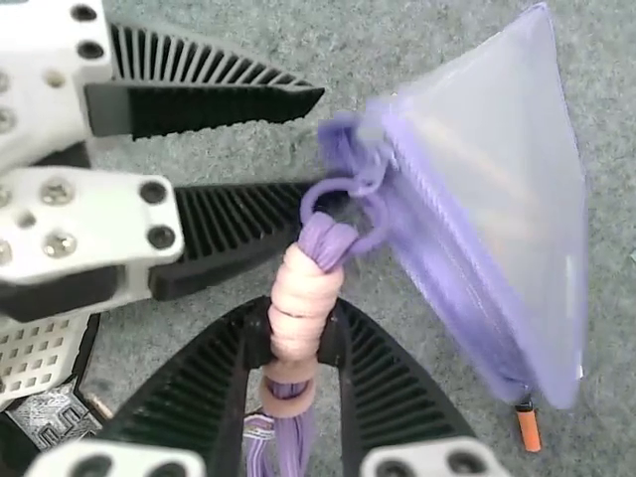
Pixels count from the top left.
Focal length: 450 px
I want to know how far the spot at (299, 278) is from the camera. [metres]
0.107 metres
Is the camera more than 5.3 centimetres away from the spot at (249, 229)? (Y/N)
Y
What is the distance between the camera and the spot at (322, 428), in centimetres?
28.3 centimetres
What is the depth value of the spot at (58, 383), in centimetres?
27.2 centimetres
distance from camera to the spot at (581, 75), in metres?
0.312 metres
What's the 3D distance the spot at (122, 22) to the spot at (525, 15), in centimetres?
28.6 centimetres
